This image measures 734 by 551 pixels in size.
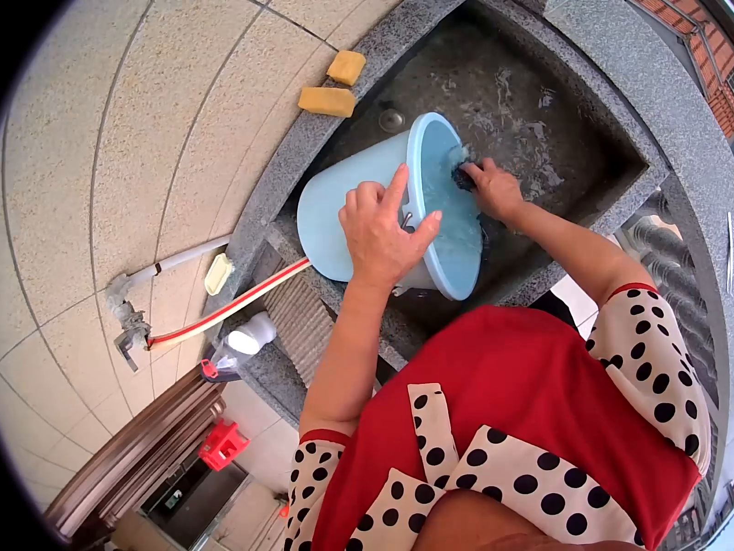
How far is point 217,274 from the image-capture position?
661mm

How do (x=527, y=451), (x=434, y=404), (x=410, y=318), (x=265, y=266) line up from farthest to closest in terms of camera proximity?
(x=265, y=266) > (x=410, y=318) > (x=434, y=404) > (x=527, y=451)

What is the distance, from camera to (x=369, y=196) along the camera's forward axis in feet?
1.09

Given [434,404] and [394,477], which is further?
[434,404]

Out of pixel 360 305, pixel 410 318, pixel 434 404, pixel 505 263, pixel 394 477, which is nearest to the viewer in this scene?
pixel 394 477

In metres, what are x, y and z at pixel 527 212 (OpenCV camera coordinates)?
(0.238, -0.096, 0.367)

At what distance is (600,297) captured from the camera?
267 mm

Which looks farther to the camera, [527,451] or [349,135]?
[349,135]

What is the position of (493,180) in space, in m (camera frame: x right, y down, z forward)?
(0.210, -0.164, 0.428)

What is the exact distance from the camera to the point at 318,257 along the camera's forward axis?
54.6 cm

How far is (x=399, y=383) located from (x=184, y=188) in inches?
18.29

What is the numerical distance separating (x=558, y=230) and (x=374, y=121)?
486 millimetres

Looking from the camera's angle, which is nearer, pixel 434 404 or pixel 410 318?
pixel 434 404

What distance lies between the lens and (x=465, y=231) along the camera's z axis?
0.55m

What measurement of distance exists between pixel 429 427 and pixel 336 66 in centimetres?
53.1

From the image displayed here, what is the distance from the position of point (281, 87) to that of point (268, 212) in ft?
0.88

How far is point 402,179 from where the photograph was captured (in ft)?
1.07

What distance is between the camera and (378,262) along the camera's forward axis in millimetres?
324

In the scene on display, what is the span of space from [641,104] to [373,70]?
470 millimetres

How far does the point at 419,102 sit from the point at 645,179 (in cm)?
49.4

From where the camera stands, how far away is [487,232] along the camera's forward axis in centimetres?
54.2

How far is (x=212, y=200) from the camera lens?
1.656ft

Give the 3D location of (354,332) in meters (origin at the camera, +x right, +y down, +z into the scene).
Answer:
(-0.016, 0.068, 0.335)
